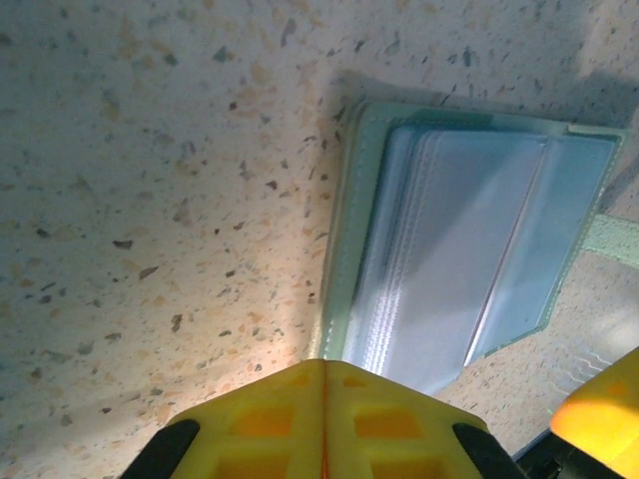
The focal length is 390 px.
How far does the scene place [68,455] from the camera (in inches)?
3.15

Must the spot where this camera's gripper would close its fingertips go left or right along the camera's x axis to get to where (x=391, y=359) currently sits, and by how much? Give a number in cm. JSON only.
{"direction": "right", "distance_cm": 2.0}

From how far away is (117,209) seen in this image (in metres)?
0.07

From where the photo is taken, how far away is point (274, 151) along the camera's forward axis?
80 millimetres

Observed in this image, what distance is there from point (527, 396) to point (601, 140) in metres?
0.19

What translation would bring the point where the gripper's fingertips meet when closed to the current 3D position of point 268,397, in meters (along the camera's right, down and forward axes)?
(-0.011, -0.005, -0.022)

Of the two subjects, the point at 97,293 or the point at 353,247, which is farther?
the point at 353,247

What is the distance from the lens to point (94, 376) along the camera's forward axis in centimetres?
7.6

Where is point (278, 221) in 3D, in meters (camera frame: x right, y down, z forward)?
(-0.009, -0.004, 0.087)

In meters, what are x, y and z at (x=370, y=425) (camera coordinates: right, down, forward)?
(0.009, 0.034, 0.071)

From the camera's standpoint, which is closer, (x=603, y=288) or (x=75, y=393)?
(x=75, y=393)

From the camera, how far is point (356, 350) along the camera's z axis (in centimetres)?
10.8

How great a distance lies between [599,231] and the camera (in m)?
0.20

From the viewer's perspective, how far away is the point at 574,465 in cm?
36.7

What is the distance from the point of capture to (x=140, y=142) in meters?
0.07

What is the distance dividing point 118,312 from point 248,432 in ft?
0.11

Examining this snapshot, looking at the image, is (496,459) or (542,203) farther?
(542,203)

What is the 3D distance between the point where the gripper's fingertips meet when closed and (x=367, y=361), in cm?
2.3

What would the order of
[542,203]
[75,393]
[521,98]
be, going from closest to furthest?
[75,393], [521,98], [542,203]

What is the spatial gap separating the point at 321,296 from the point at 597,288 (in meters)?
0.25

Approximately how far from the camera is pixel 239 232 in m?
0.08

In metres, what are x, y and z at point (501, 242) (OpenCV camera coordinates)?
(0.061, 0.001, 0.129)

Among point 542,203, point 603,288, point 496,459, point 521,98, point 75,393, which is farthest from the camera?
point 603,288

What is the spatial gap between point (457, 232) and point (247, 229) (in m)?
0.06

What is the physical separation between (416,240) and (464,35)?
54mm

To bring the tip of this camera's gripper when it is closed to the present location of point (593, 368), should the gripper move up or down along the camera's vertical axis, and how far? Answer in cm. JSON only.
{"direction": "down", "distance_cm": 8.9}
